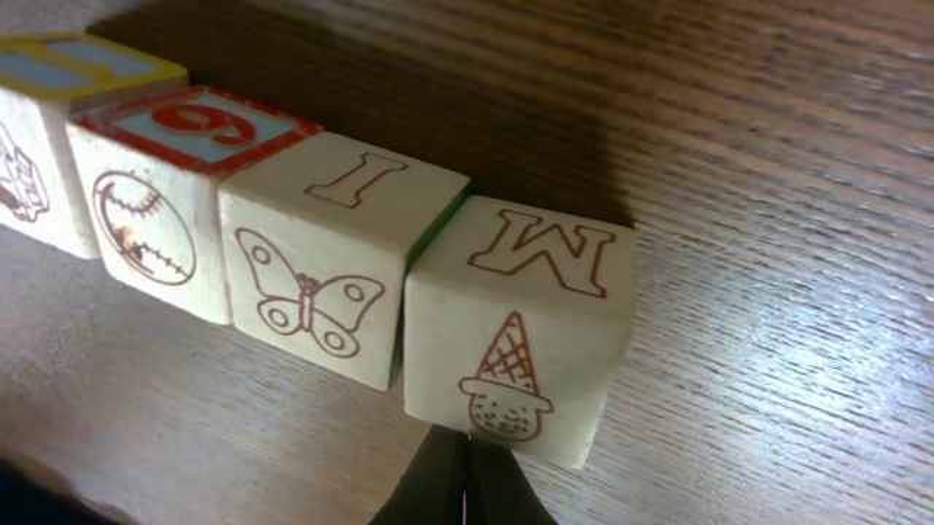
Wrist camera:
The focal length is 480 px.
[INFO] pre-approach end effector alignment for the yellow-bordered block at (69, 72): 2.6 in to the left, 2.6 in up
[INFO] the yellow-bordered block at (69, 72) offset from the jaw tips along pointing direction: 0.5 in
